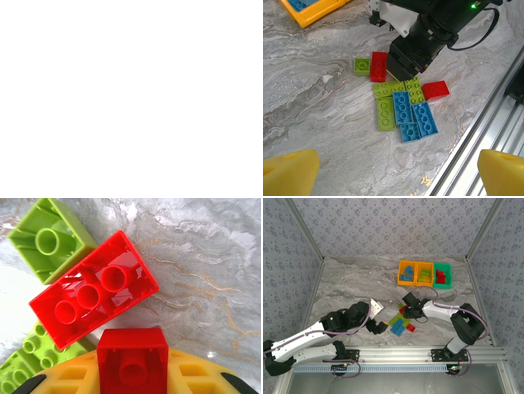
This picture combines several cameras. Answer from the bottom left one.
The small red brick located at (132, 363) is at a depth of 7.0 cm.
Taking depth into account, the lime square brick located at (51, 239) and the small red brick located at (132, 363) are 7.5 cm apart.
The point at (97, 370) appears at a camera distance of 6.7 cm.
